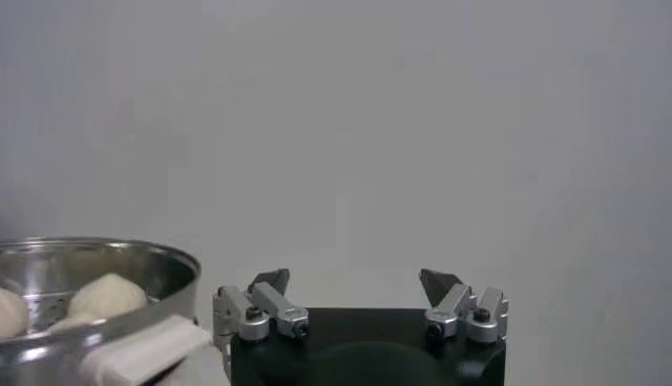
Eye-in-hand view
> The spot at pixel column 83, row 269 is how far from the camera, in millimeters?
Around 438 mm.
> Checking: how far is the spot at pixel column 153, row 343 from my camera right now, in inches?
Around 10.3 in.
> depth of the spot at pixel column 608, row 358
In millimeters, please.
Around 432 mm.
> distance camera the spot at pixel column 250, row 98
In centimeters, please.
Around 60.2 cm.
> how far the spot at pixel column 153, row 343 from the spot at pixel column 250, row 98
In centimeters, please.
Around 44.2 cm.
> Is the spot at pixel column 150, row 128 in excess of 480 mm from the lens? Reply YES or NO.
YES.
